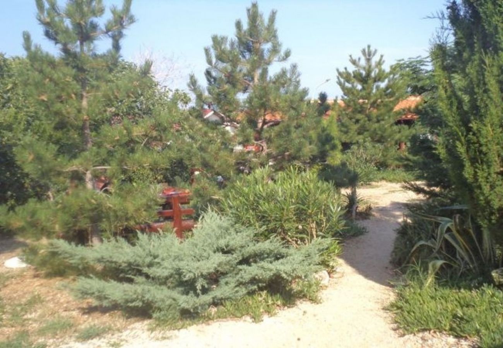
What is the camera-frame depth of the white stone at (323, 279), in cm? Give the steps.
Edge pixels: (319, 271), (328, 284)
Actual size across the line of sight ≈ 19.9 cm
Apparent size = √((328 − 319)² + (284 − 271)²) = 16 px
Focal length ≈ 510 px
Depth = focal length × actual size ÷ apparent size = 510 × 19.9 ÷ 16 = 634.3 cm
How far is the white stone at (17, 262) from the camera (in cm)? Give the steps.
Edge pixels: (4, 265), (26, 263)
Actual size across the line of sight ≈ 35.8 cm
Apparent size = √((26 − 4)² + (265 − 263)²) = 22 px
Depth = focal length × actual size ÷ apparent size = 510 × 35.8 ÷ 22 = 829.9 cm
